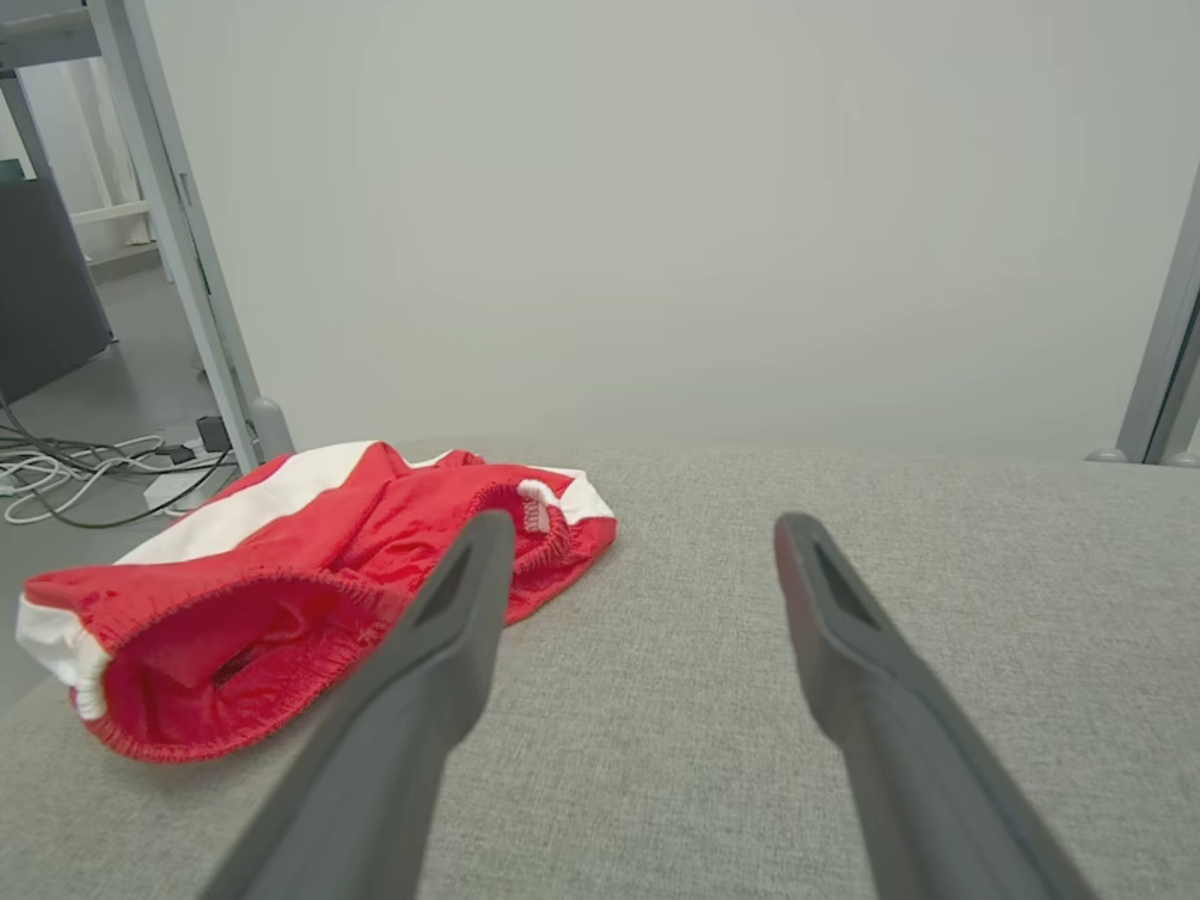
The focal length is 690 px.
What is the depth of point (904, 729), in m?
0.07
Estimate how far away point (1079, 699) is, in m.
0.23
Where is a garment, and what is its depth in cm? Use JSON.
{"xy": [198, 636], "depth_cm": 22.7}
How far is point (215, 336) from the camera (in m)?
0.90
